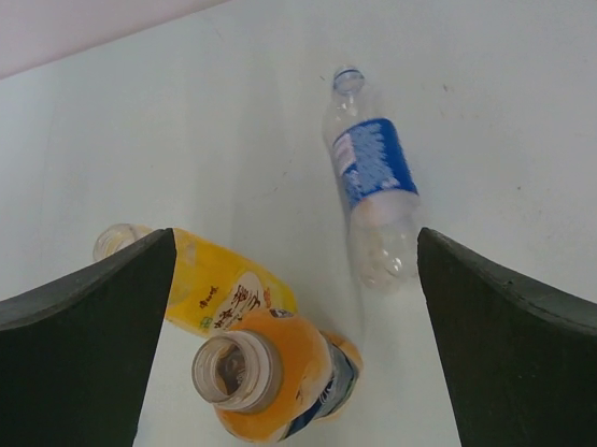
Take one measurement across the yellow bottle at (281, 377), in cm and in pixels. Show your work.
Actual size ≈ 6.2 cm
Edge pixels: (243, 318), (310, 422)
Size in the image = √((310 − 243)² + (422 − 318)²) = 124 px
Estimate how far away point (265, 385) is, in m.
0.170
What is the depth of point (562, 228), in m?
0.349
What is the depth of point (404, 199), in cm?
33.8
